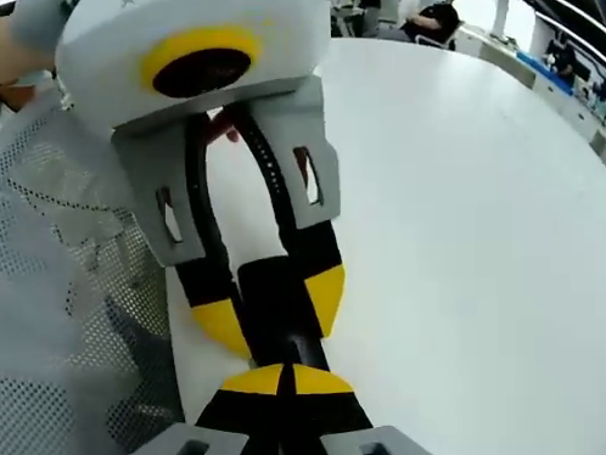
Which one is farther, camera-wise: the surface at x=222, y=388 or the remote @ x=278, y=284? The remote @ x=278, y=284.
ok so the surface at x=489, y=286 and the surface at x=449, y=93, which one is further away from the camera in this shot The surface at x=449, y=93.
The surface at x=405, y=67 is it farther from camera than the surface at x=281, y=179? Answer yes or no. Yes.
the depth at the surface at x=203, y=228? 4.2 inches.
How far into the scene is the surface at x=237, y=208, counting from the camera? 8.1 inches.
